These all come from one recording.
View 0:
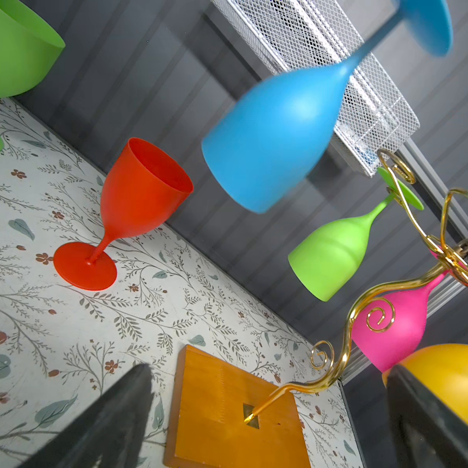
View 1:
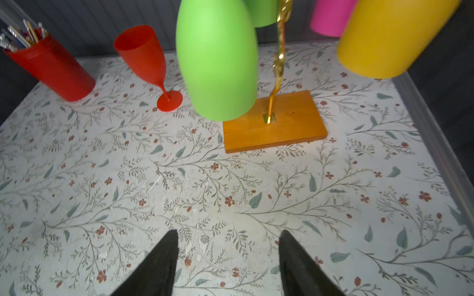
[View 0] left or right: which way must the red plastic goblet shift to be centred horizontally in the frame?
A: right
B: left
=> A
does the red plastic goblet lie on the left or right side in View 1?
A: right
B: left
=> B
